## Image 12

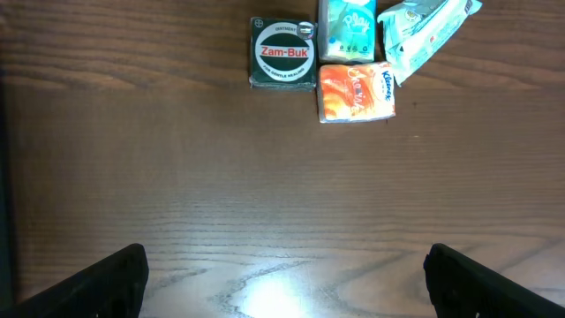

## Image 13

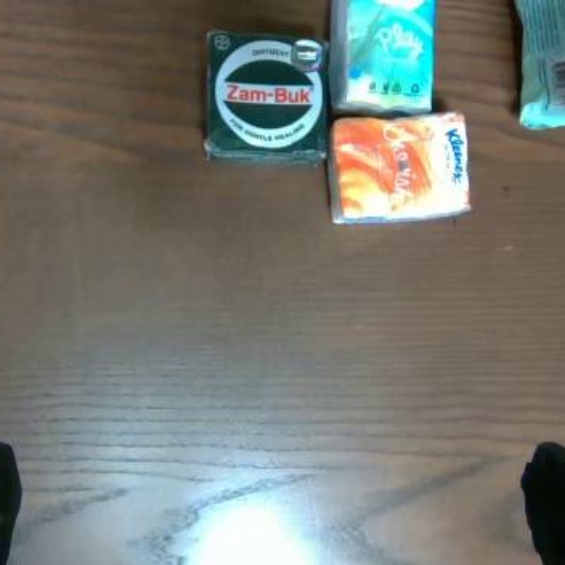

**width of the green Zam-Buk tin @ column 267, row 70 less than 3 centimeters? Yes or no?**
No

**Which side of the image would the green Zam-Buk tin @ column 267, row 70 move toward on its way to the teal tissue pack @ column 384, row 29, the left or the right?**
Right

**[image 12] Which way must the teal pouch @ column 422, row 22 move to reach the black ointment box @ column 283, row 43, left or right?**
Left

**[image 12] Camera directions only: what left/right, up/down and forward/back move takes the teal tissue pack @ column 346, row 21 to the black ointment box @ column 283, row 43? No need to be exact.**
6 centimeters left; 2 centimeters down; 0 centimeters forward

